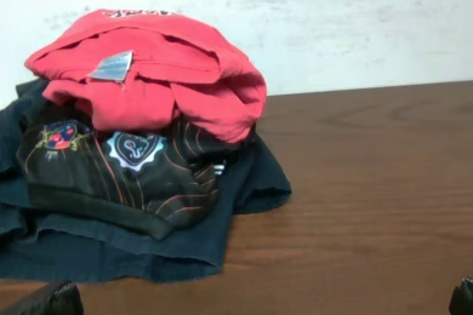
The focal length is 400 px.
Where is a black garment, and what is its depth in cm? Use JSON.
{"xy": [132, 179], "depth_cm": 31.5}
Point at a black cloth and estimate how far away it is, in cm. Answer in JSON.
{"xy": [21, 242], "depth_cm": 32.1}
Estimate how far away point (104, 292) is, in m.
0.306
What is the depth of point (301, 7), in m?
0.552
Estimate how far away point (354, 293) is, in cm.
29.7
